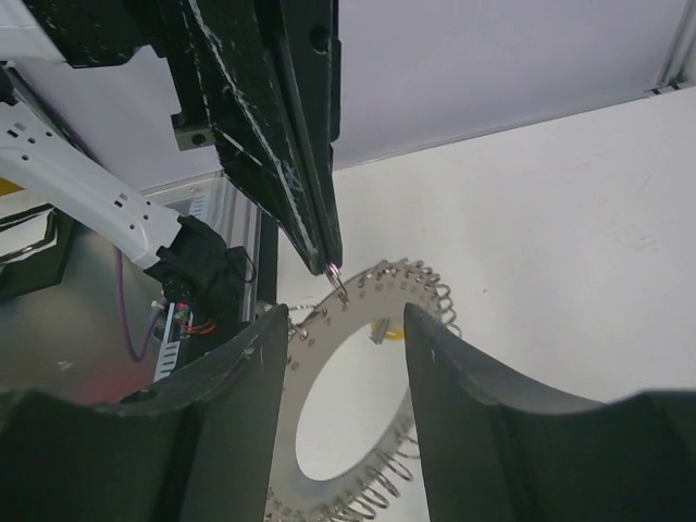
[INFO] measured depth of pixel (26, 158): 39.0 centimetres
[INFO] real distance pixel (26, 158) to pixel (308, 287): 33.8 centimetres
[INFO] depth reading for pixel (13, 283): 70.8 centimetres
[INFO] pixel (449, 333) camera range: 11.6 centimetres
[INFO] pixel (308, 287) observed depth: 58.6 centimetres
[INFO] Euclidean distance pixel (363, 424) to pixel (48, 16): 42.4 centimetres
